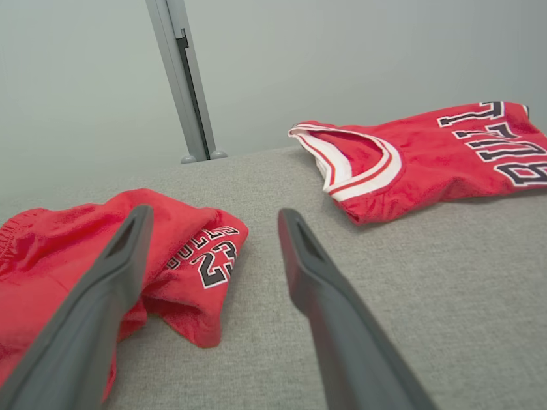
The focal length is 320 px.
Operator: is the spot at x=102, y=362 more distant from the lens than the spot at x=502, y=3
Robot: no
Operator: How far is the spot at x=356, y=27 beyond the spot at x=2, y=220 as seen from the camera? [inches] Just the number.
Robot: 10.2
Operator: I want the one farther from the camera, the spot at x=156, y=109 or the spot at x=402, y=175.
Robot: spot at x=156, y=109
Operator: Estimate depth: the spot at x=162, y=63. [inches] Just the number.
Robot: 23.5
